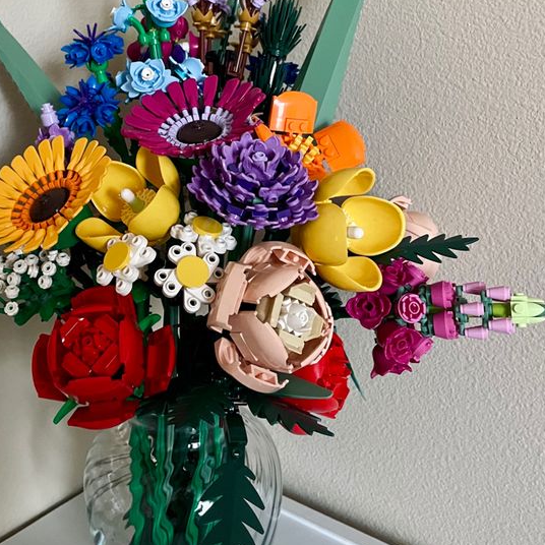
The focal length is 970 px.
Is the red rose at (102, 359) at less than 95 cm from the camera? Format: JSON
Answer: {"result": true}
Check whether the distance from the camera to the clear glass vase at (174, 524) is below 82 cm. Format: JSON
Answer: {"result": true}
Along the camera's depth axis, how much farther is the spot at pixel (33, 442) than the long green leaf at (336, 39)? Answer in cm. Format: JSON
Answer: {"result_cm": 12.0}
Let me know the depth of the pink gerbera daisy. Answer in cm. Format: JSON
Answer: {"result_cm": 53.4}
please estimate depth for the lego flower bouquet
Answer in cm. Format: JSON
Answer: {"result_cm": 50.5}
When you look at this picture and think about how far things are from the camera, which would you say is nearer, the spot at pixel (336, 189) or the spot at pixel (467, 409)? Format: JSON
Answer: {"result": "spot at pixel (336, 189)"}
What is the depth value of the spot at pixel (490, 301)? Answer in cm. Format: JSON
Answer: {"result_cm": 50.4}
